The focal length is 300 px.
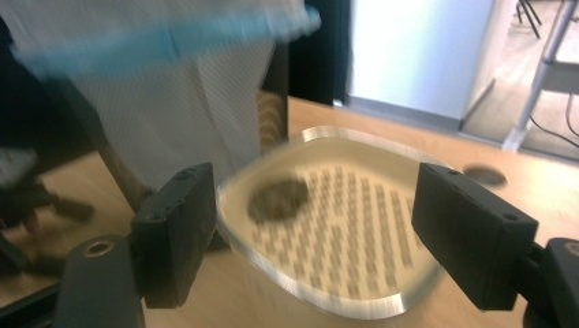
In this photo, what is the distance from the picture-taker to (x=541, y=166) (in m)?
0.42

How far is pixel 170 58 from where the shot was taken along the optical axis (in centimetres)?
18.5

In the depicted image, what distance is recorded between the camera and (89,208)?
378mm

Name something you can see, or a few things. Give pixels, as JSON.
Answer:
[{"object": "strainer", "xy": [342, 226]}]

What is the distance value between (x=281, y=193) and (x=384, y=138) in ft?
1.12

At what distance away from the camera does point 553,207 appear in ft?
1.16

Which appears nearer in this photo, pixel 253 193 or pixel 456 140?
pixel 253 193

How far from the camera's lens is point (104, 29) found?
18.3 centimetres

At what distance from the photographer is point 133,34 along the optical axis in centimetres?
17.9

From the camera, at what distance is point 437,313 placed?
26.0 centimetres

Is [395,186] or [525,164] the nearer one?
[395,186]

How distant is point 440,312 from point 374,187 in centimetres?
13.4

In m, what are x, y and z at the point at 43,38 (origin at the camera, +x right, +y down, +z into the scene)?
(-0.167, -0.085, 0.200)

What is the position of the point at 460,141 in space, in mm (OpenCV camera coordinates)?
(283, -37, 486)

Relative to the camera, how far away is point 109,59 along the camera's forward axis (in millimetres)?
183

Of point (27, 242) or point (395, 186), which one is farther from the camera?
point (27, 242)

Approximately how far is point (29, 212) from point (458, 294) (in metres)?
0.45
